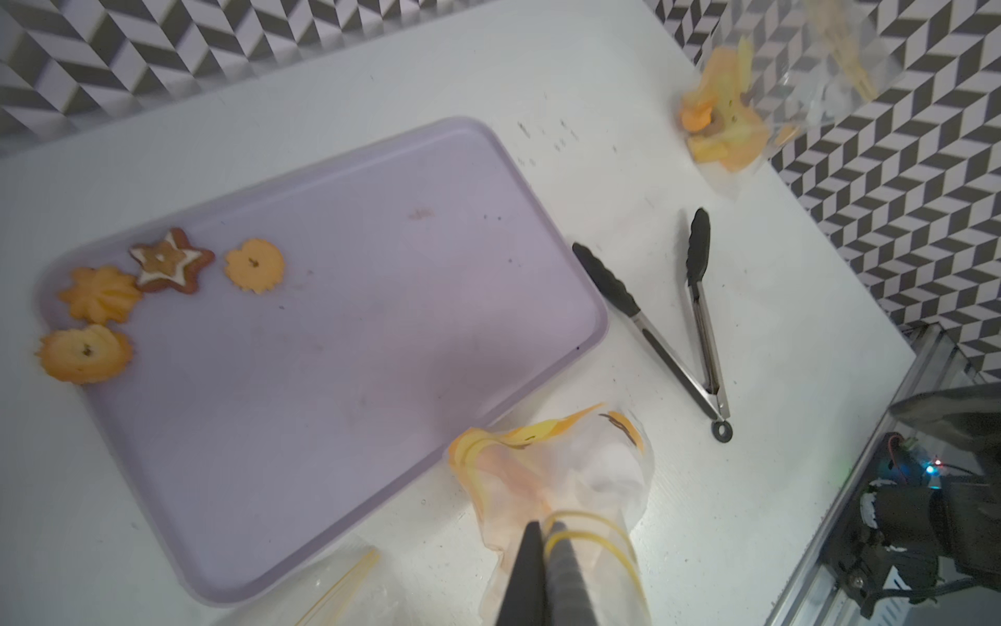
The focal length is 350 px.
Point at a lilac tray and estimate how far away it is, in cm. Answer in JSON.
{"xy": [353, 324], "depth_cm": 31.1}
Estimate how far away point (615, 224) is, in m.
0.419
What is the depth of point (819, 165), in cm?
51.4
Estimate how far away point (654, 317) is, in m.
0.399
